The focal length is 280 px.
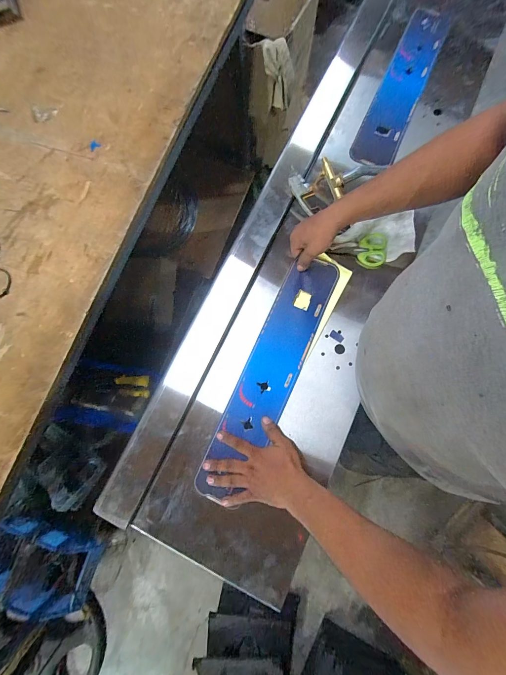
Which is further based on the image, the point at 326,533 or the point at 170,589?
the point at 170,589

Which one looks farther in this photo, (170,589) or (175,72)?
(170,589)

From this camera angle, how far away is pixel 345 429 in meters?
0.512

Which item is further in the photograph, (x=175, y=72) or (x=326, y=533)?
(x=175, y=72)

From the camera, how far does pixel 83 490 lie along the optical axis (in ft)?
3.121

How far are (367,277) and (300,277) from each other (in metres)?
0.141

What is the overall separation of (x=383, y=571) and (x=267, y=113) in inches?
51.82

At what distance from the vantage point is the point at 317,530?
38.7cm

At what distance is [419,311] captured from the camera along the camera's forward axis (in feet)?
0.853

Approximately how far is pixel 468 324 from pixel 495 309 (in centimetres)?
2.1

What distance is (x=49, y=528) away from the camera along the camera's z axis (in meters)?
0.946

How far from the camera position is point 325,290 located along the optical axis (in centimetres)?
56.7

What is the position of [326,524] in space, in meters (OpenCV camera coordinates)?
(0.095, 0.240, 0.375)

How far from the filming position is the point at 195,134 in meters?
1.006

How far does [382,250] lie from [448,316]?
0.403 m

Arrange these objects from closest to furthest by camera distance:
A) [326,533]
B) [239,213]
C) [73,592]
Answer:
[326,533]
[73,592]
[239,213]

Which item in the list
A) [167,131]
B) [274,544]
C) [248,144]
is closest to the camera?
[274,544]

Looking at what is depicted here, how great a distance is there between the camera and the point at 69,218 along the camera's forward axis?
1.901 ft

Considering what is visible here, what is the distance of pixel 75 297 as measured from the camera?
54.9cm

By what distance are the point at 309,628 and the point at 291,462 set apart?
1.136 m

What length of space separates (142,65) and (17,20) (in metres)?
0.334

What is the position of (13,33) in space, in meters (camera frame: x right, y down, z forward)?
(-0.567, -0.721, 0.655)

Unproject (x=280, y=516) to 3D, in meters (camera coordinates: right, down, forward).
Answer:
(0.047, 0.304, 0.494)
